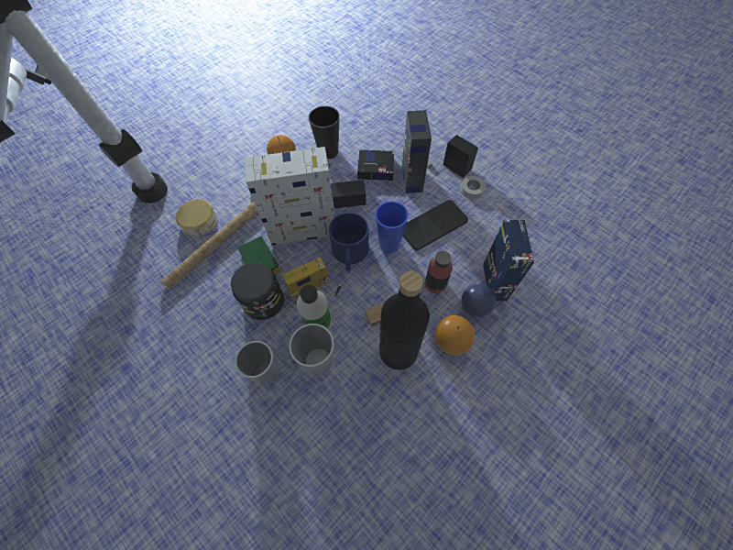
**Question:** Depth comparison between the hammer at (209, 247) and the bottle at (313, 307): which is farther? Reply in plain English.
**Answer:** Comparing how far the hammer at (209, 247) and the bottle at (313, 307) are from the camera, the farther is the hammer.

**Question:** Tell me how far into the scene the point at (389, 248) sits, measured from the camera. Reply in plain English.
**Answer:** From where the picture was taken, the point at (389, 248) is about 88.4 centimetres away.

**Question:** Can you measure the box at (306, 277) to the hammer at (209, 247)? Reply in plain English.
**Answer:** Measured in 3D, the distance from the box at (306, 277) to the hammer at (209, 247) is 24.9 centimetres.

